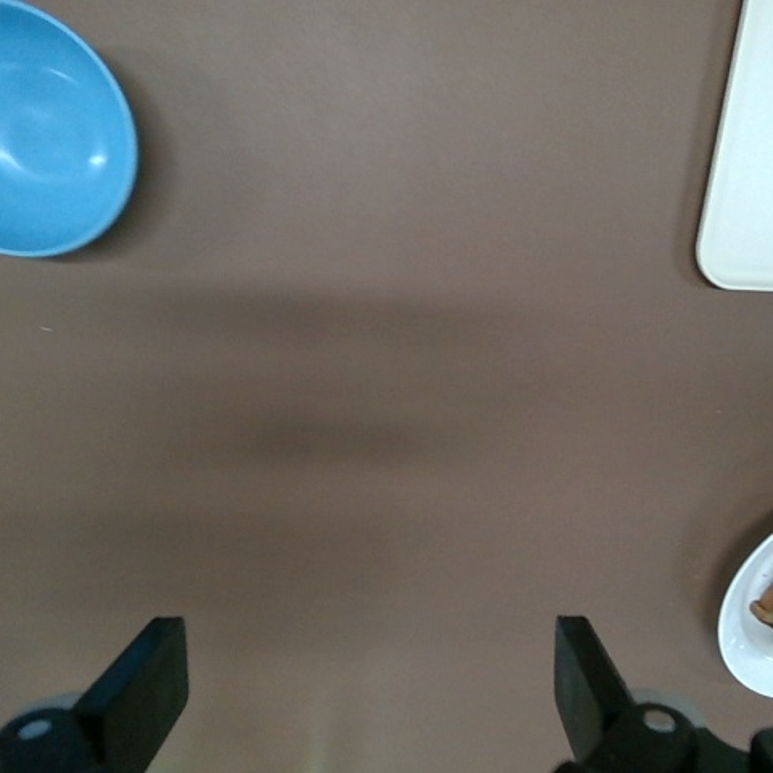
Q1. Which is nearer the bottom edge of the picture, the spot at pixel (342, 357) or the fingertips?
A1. the fingertips

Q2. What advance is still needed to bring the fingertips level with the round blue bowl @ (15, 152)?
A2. 0.235 metres

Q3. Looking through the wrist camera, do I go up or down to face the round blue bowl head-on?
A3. up

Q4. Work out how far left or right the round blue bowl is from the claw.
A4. left 0.236 metres

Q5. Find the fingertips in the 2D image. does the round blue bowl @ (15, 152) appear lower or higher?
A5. higher

